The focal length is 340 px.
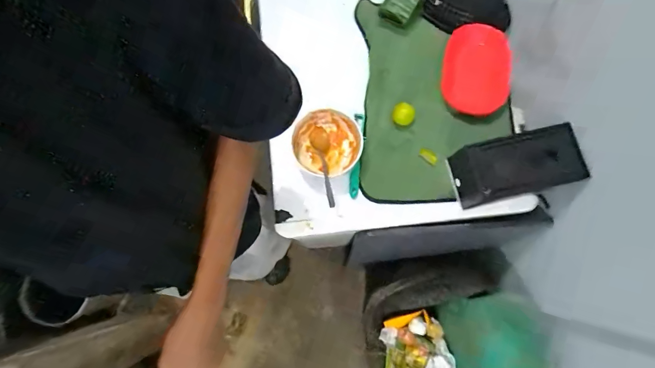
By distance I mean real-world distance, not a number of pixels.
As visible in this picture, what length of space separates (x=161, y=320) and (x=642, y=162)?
4.947 feet

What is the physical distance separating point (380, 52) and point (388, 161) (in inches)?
11.82

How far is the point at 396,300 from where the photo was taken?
87.9cm

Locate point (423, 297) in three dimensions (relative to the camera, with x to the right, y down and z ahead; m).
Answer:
(0.242, 0.287, 0.851)

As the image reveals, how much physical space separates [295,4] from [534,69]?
1.789 feet

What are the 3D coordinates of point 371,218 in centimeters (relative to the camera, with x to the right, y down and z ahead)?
(8.6, 6.8, 66.1)

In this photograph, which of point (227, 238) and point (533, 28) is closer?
point (227, 238)

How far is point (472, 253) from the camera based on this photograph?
93.3cm

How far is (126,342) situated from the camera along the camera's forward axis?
3.398ft

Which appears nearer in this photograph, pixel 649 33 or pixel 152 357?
pixel 649 33

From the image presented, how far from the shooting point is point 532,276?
109.5 centimetres

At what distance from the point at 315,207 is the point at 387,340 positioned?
470 mm

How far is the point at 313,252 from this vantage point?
1298 mm

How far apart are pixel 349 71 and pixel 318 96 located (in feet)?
0.30

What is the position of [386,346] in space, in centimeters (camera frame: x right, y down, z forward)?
(15.6, 42.3, 88.0)

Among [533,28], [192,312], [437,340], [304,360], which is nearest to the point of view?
[192,312]

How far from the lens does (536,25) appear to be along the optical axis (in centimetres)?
64.9

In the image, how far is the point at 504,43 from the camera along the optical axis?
668mm

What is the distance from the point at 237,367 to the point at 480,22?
1.41m

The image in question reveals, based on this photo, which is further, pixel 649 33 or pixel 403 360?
pixel 403 360

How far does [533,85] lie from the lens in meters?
0.78

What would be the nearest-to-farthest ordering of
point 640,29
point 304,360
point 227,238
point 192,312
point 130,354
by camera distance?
point 192,312, point 227,238, point 640,29, point 130,354, point 304,360

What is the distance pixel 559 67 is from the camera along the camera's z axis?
70.8cm
